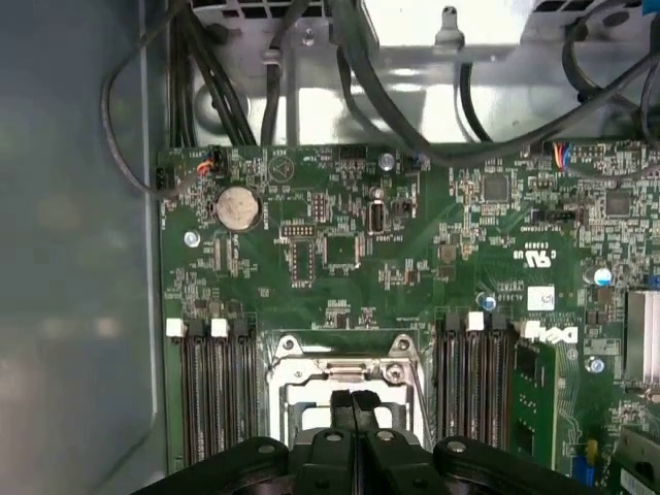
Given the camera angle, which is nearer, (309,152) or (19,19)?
(19,19)

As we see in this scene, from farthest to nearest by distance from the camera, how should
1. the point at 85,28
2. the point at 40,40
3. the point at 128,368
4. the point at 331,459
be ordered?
the point at 128,368 → the point at 85,28 → the point at 40,40 → the point at 331,459

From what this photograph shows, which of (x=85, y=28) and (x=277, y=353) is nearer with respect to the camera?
(x=85, y=28)

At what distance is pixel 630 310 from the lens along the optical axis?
19.2cm

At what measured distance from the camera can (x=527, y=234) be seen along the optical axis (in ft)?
0.640

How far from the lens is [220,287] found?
200mm

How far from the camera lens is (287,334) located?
200 millimetres

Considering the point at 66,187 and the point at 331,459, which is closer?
the point at 331,459

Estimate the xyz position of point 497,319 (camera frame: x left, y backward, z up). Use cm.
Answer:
(-7.4, -17.9, -2.9)

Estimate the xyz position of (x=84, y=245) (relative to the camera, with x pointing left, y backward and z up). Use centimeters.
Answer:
(8.7, -14.5, 0.2)

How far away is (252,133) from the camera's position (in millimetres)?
209

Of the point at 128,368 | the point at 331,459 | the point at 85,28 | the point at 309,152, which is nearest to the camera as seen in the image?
the point at 331,459

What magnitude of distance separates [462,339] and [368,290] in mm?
50

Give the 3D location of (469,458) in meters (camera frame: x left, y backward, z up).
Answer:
(-0.035, -0.101, -0.052)

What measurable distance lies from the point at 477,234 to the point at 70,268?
17.0cm

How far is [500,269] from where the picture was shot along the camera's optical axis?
0.644 feet

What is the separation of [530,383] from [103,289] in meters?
0.182

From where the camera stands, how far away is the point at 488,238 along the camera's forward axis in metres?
0.196

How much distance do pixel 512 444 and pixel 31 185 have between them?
8.58 inches

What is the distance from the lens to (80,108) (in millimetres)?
143

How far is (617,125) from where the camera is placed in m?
0.203

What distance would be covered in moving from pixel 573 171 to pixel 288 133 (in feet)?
0.460

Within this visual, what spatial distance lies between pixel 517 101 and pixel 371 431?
0.176 meters
